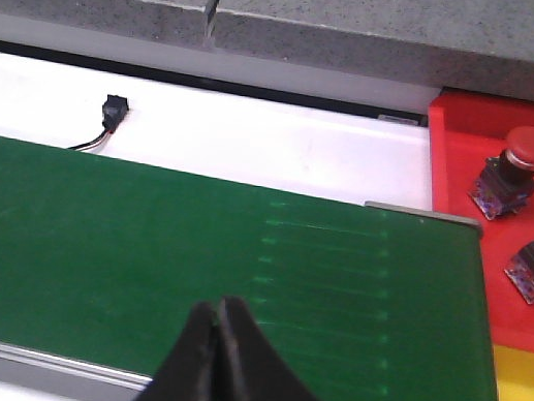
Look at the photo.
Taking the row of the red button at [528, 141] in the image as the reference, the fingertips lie below it.
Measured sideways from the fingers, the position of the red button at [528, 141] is 23 centimeters right.
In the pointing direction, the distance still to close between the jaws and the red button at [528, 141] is 28 centimeters.
